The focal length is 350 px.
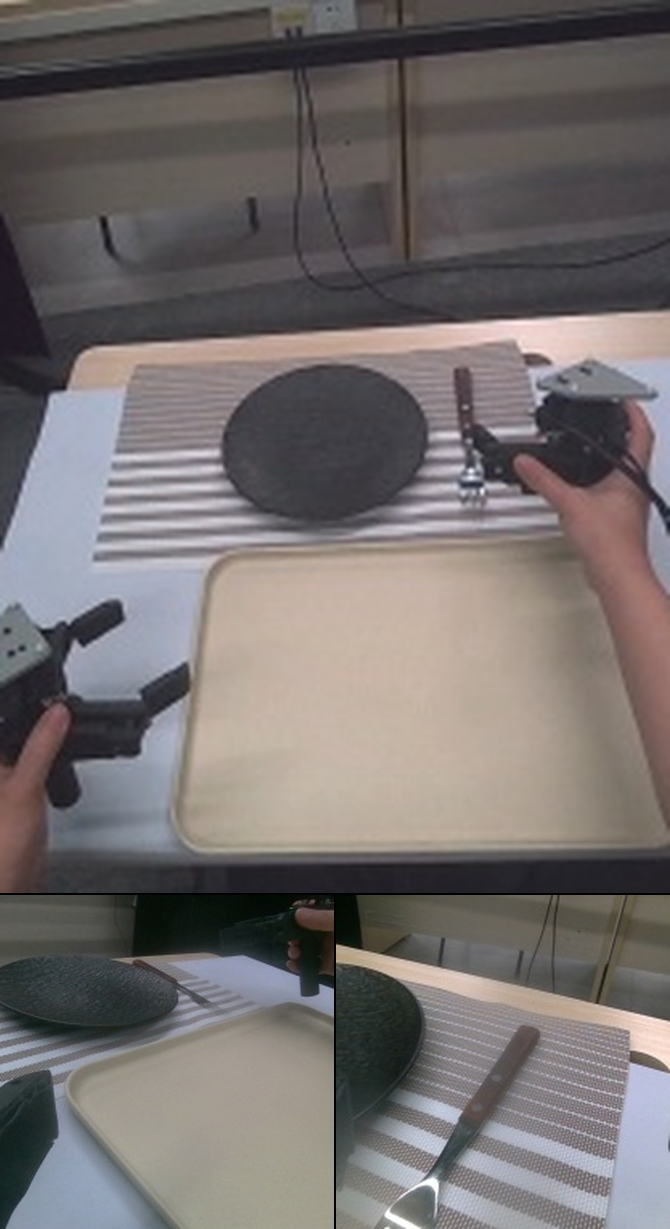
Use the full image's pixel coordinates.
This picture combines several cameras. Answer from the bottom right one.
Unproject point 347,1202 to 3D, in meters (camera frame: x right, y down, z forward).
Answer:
(-0.073, 0.066, 0.158)

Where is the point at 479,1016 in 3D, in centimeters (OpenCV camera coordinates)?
(-1.9, -3.7, 28.2)

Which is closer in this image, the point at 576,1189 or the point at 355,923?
the point at 576,1189

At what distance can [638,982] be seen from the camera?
140.2 centimetres

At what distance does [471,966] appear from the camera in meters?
1.43

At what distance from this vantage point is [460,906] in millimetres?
1315

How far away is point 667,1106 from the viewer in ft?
0.71

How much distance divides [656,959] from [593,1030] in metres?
1.14

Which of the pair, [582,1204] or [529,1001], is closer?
[582,1204]

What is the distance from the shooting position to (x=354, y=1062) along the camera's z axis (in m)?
0.21

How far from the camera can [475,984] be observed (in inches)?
14.09

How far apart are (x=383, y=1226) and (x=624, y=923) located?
4.257 ft

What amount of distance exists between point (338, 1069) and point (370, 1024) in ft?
0.15

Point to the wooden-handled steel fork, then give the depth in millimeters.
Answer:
(462, 1135), 191 millimeters

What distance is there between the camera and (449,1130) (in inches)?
7.61

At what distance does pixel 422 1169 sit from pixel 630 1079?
0.476ft

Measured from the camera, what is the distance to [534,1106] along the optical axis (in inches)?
8.32
